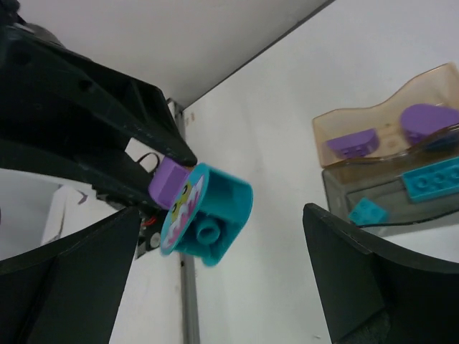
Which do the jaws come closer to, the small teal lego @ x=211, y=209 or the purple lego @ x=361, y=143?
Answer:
I'd say the small teal lego.
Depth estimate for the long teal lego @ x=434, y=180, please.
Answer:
Close to 302 millimeters.
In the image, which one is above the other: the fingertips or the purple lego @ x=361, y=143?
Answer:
In the image, the purple lego @ x=361, y=143 is above the fingertips.
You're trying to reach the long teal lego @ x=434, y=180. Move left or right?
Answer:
Right.
